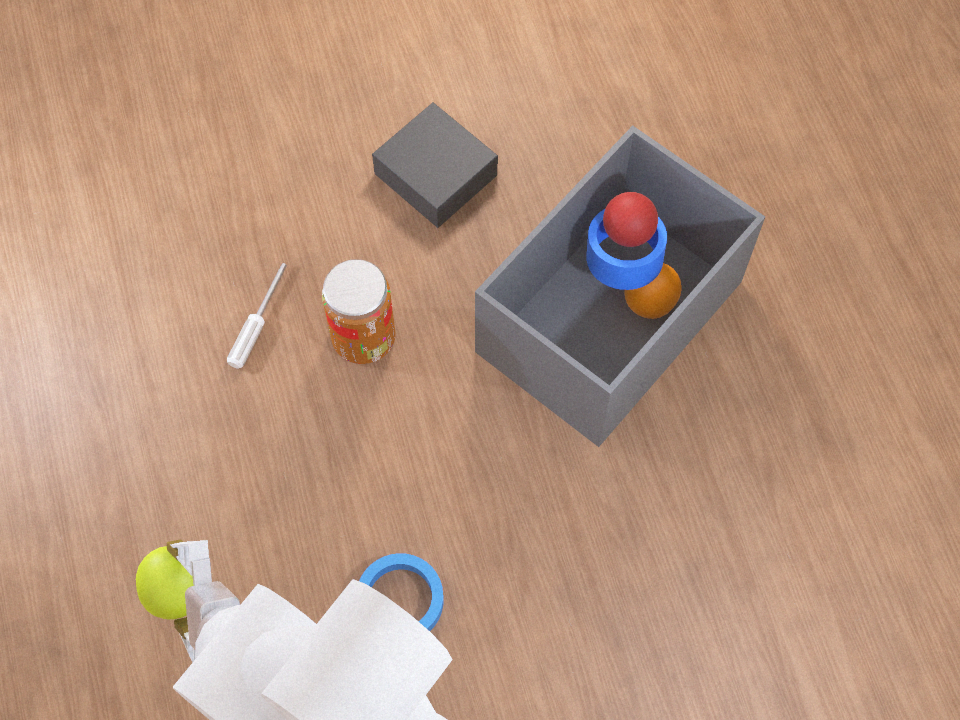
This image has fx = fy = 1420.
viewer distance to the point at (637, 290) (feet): 5.8
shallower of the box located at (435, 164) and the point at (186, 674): point at (186, 674)
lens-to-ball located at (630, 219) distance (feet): 5.6
